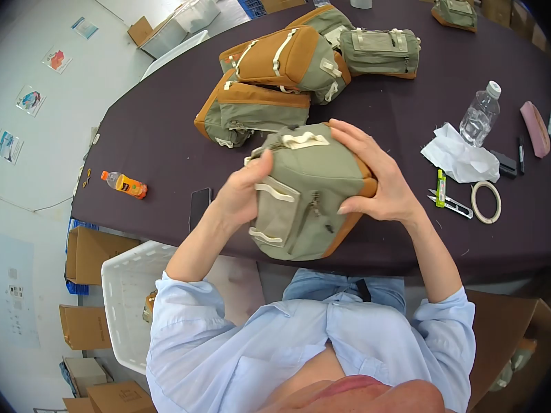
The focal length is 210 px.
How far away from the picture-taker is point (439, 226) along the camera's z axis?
331mm

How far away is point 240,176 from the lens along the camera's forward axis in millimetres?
241

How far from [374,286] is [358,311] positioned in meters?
0.29

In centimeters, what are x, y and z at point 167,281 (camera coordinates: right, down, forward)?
(-18.6, 13.0, 31.6)

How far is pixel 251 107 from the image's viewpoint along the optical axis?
413mm

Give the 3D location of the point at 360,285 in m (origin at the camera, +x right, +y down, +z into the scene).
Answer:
(0.227, 0.208, 0.501)

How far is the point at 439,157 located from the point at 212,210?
1.544 ft

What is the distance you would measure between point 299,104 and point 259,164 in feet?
0.83

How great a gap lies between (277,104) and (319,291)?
46.9 cm

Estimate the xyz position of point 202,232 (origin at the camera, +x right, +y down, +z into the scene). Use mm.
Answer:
(-110, 39, 305)

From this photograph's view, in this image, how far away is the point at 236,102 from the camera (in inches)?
15.99

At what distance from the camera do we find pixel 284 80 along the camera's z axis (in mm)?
326

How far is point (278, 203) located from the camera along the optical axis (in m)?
0.27

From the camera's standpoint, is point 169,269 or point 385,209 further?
point 169,269

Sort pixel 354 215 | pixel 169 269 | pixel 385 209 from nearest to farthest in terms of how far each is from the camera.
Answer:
pixel 385 209
pixel 354 215
pixel 169 269

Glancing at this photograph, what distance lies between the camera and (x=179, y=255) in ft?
1.08

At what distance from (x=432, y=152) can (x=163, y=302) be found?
1.970ft

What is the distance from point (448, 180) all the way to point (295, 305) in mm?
394

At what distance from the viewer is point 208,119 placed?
20.03 inches

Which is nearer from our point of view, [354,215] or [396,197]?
[396,197]

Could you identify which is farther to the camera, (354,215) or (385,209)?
(354,215)

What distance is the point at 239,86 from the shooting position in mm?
395

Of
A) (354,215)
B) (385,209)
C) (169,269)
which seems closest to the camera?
(385,209)
